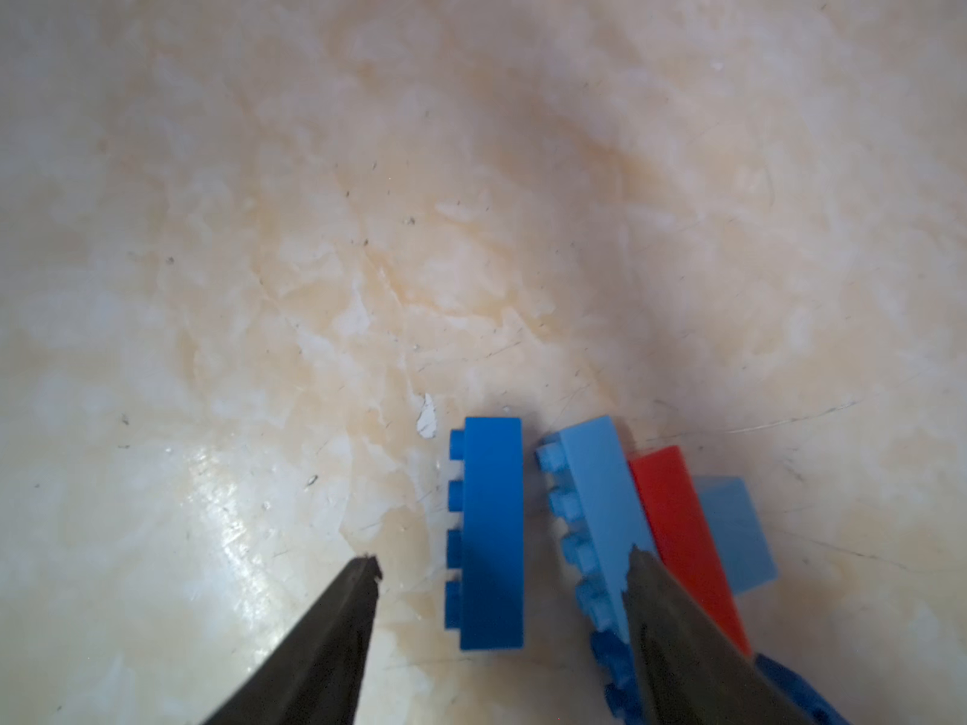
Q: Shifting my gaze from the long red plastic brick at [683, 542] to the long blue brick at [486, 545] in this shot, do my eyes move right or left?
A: left
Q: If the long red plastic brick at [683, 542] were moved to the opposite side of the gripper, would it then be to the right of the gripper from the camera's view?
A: no
